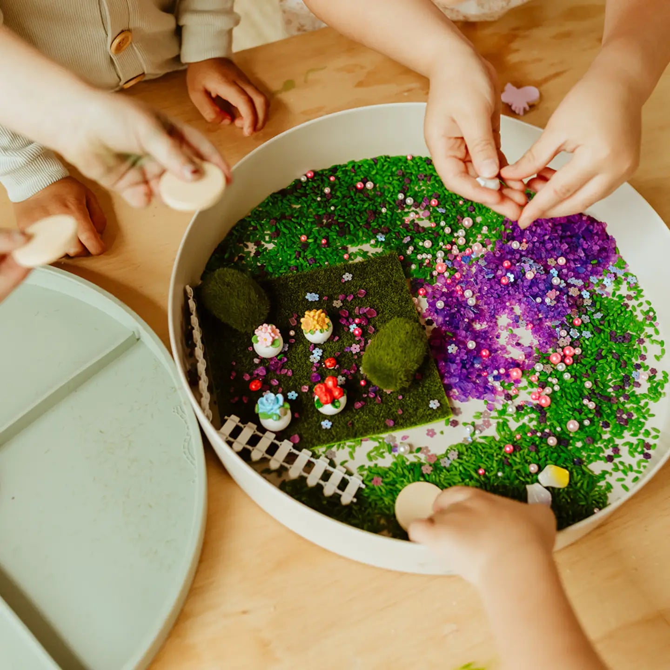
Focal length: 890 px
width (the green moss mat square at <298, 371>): 16.5 cm
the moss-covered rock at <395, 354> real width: 5.3 cm
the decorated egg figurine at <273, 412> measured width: 2.3 cm
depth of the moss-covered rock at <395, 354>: 62.8 cm
